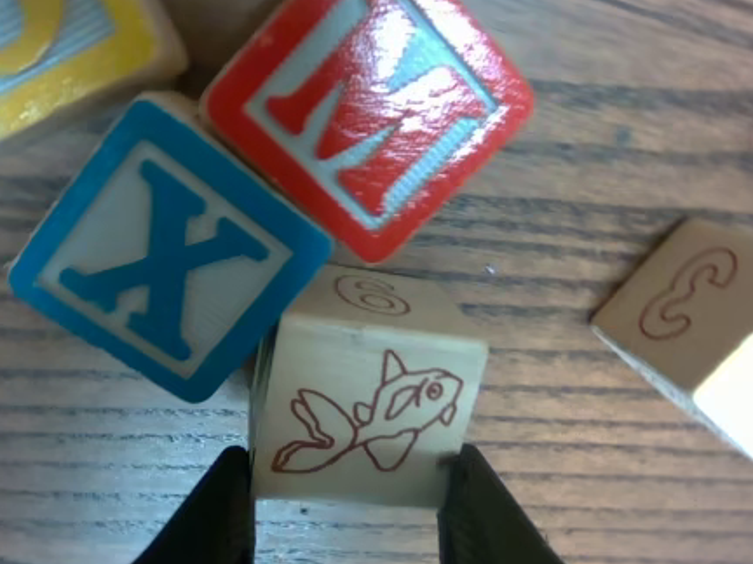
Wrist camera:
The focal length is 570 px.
How far is the reddish-brown drawing at x=413, y=404 displaced sideways from the gripper fingers (cm)?
right: 1.2
How far is the fish block at x=370, y=362 displaced sideways from the gripper fingers (cm)?
right: 0.5
How far is the wooden block at x=746, y=322 displaced sideways from the gripper fingers (cm)?
right: 6.4
which way in the cam pic up or down so the jaws face the reddish-brown drawing at x=413, y=404
up
